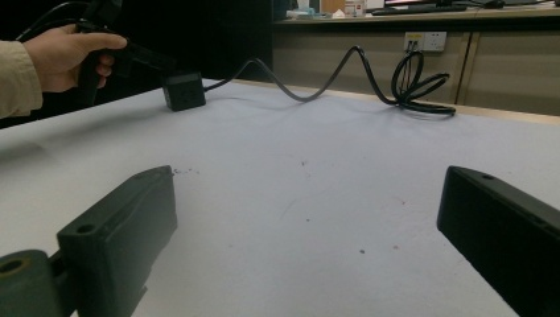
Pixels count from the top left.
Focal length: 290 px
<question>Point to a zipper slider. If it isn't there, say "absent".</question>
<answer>absent</answer>
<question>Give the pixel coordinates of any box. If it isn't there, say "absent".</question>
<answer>(184,91)</answer>
